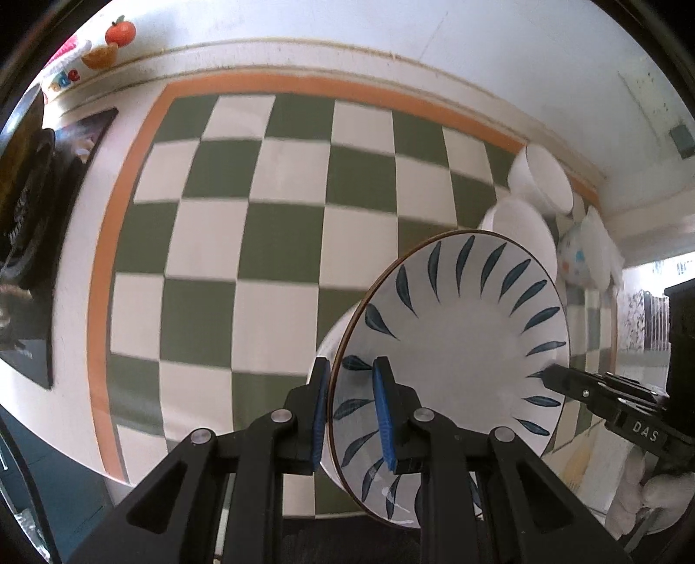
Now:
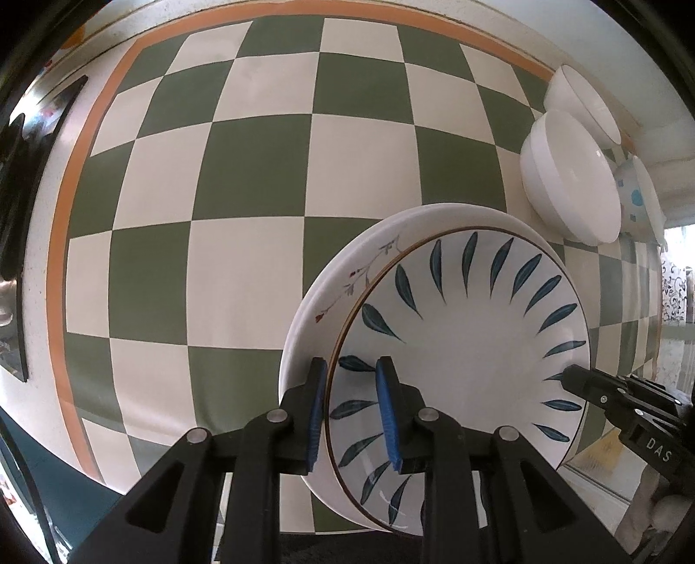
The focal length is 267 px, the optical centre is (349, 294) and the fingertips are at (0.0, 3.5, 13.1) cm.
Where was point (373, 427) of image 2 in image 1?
[370, 425]
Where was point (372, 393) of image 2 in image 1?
[369, 391]
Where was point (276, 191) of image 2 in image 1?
[299, 265]
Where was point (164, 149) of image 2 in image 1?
[208, 216]
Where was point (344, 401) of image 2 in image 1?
[345, 401]
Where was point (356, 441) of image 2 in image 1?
[355, 439]
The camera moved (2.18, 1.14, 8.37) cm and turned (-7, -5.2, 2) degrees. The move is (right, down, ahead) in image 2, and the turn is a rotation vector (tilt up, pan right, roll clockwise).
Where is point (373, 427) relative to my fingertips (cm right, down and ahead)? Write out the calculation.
In image 1: (370, 425)
Lens distortion: too large to triangulate
Depth ≈ 12.6 cm
Right of the camera ≈ 1.3 cm
Down from the camera ≈ 6.9 cm
Offset = (right, down, depth) - fingertips = (1.3, 6.9, 12.6) - (0.0, 3.5, 13.1) = (1.3, 3.4, -0.5) cm
If I closed now, would that point be between the fingertips? no
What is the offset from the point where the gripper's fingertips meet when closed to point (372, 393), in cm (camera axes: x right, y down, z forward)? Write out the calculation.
In image 1: (369, 391)
Lens distortion: too large to triangulate
Depth ≈ 12.7 cm
Right of the camera ≈ 1.1 cm
Down from the camera ≈ 5.0 cm
Offset = (right, down, depth) - fingertips = (1.1, 5.0, 12.7) - (0.0, 3.5, 13.1) = (1.1, 1.5, -0.4) cm
If I closed now, would that point be between the fingertips? maybe
